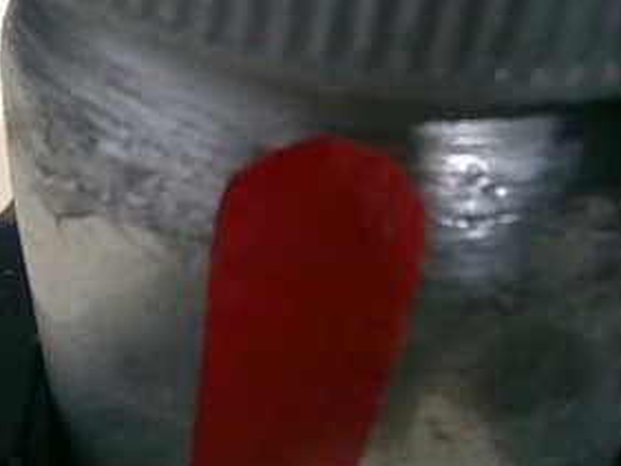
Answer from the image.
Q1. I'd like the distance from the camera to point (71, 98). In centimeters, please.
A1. 5.4 cm

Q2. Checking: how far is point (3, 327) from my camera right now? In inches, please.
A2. 2.6 in

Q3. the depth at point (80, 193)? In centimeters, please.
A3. 5.5 cm

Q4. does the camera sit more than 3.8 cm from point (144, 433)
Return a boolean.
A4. true

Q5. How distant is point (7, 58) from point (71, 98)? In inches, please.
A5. 0.3 in

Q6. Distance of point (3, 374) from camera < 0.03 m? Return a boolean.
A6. false

